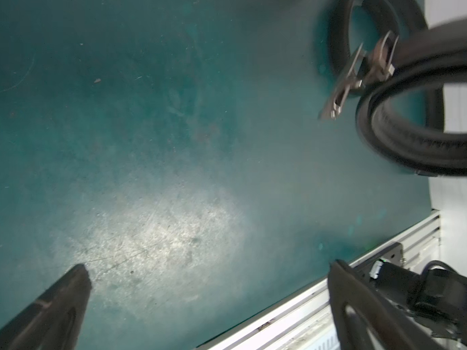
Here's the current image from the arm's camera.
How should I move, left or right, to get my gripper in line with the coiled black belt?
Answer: Right.
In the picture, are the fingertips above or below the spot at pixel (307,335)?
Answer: Above.
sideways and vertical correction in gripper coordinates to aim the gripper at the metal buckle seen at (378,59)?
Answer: Right by 120 mm / up by 72 mm.
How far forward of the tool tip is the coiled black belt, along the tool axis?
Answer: 98 mm.
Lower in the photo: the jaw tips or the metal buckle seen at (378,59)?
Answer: The jaw tips.
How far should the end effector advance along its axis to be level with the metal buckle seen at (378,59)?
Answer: 101 mm.
